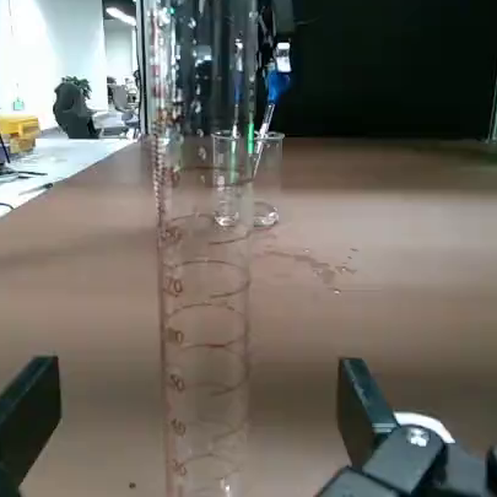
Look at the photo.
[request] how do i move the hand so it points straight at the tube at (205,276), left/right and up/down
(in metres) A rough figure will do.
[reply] right: 0.00; up: 0.03
